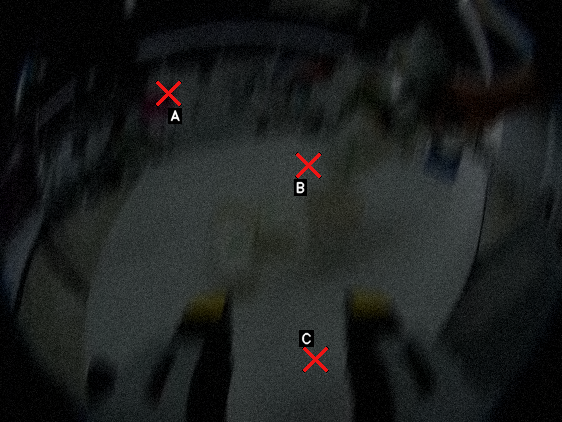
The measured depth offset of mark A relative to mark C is 177.9 centimeters.
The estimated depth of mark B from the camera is 59.2 centimeters.
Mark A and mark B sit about 274.6 centimeters from each other.
